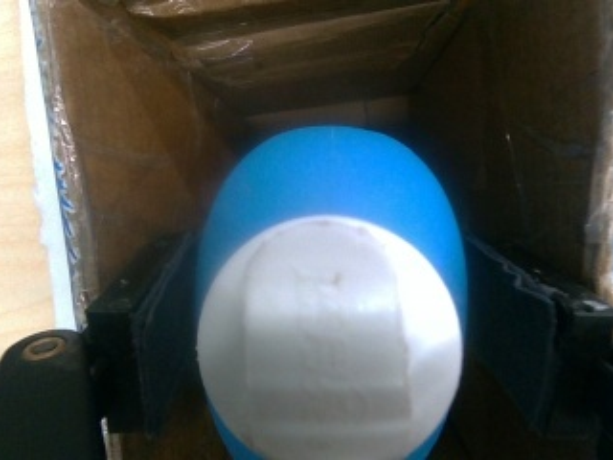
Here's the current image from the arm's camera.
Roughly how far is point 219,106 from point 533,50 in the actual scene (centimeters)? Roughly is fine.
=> 12 centimeters
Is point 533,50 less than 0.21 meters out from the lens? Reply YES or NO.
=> YES
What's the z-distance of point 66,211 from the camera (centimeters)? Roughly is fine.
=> 8 centimeters
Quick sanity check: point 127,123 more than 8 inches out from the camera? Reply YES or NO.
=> NO
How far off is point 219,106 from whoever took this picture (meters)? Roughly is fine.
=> 0.17 meters
